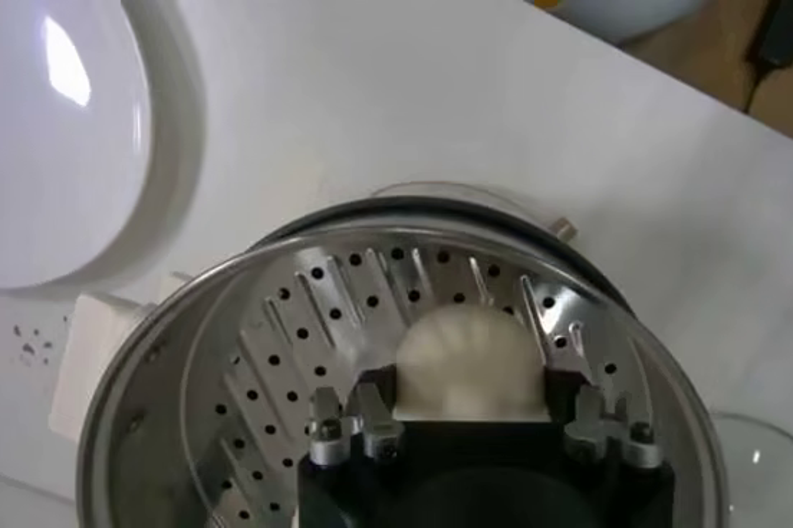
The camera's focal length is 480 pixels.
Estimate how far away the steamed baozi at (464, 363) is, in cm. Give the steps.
Real span ≈ 7.3 cm
Edges: (395, 363), (542, 363)
Span in the image = 542 − 395 = 147 px
Distance = focal length × real span ÷ span in the image = 480 × 7.3 ÷ 147 = 23.8 cm
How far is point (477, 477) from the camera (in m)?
0.135
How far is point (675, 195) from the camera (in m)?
0.382
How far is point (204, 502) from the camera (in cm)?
30.0
